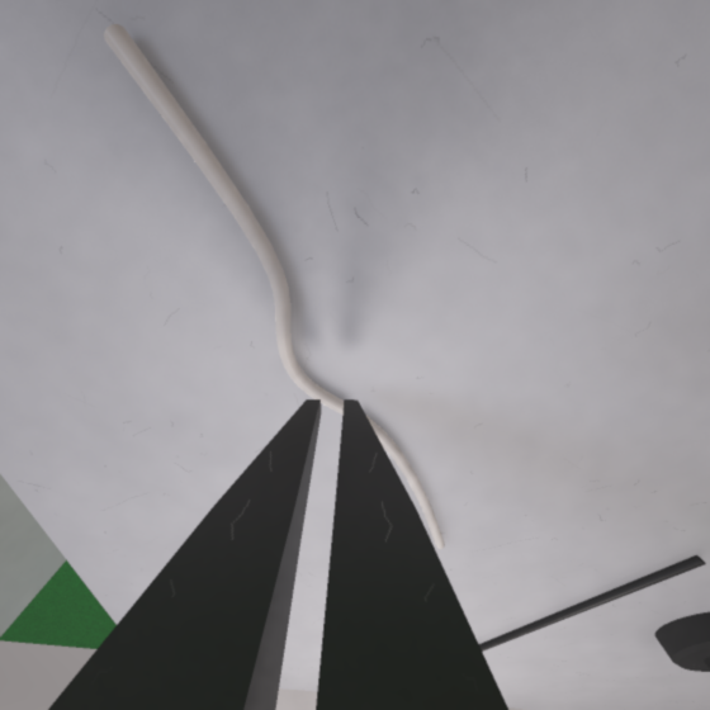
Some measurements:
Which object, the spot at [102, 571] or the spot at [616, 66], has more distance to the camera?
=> The spot at [102, 571] is deeper.
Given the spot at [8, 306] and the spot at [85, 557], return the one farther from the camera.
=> Farther: the spot at [85, 557]
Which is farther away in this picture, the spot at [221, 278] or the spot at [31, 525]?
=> The spot at [31, 525], by depth.
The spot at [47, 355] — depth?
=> 0.131 metres from the camera.
